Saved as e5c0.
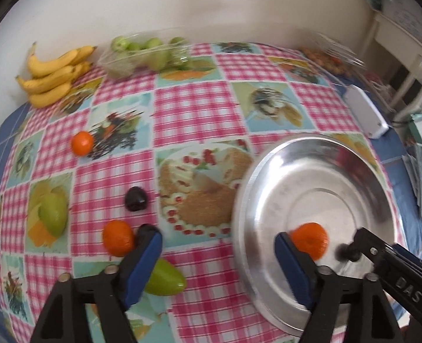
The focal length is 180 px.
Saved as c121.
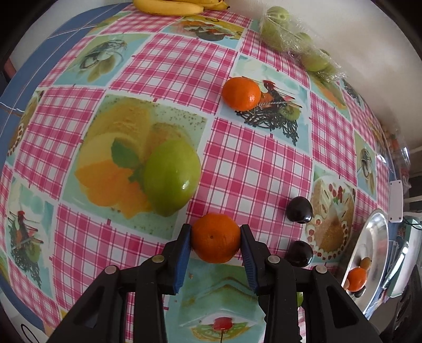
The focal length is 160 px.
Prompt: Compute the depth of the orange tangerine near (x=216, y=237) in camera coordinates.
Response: 10.1 centimetres.

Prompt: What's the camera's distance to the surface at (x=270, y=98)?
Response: Depth: 16.6 centimetres.

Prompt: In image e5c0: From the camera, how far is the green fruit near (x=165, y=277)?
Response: Roughly 12.6 centimetres.

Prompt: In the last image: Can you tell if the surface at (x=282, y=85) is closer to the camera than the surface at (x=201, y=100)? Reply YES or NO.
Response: NO

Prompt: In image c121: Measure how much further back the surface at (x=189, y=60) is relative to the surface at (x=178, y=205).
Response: Approximately 4.2 centimetres.

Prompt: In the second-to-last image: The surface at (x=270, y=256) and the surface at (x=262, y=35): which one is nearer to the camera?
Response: The surface at (x=270, y=256) is closer.

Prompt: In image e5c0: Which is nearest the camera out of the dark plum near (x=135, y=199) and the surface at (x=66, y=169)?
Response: The nearer one is the dark plum near (x=135, y=199).

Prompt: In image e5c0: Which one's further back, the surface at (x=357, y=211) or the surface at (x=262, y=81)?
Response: The surface at (x=262, y=81) is farther.

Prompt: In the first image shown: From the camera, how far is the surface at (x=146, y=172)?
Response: 20.2 centimetres, roughly.

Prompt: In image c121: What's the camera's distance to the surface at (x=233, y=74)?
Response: 15.9 centimetres from the camera.

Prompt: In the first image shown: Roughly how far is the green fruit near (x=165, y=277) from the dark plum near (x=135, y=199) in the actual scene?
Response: I'd say 8.2 centimetres.

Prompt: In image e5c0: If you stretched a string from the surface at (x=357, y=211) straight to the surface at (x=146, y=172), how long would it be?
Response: Around 28.1 centimetres.

